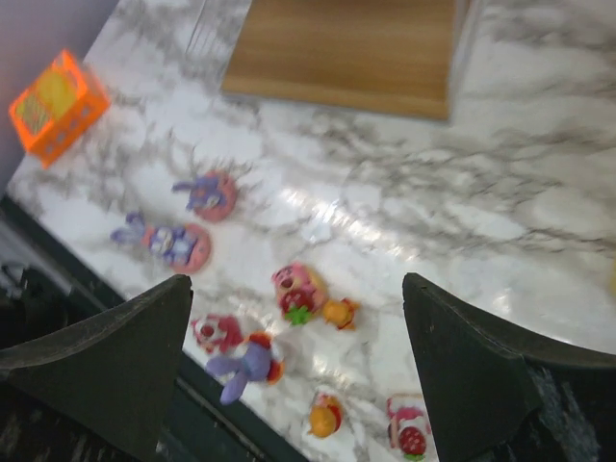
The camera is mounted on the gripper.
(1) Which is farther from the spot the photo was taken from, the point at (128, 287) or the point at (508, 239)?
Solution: The point at (128, 287) sits farther back.
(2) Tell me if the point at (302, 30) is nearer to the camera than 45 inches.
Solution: yes
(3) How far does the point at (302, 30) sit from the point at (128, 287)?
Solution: Best guess: 15.5 inches.
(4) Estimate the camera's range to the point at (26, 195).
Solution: 23.3 inches from the camera.
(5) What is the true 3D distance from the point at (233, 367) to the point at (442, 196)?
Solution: Best guess: 10.2 inches.
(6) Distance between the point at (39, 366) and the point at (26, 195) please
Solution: Close to 26.2 inches.
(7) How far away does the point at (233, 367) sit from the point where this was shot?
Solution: 12.6 inches from the camera.
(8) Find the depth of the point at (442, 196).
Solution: Its depth is about 15.1 inches.
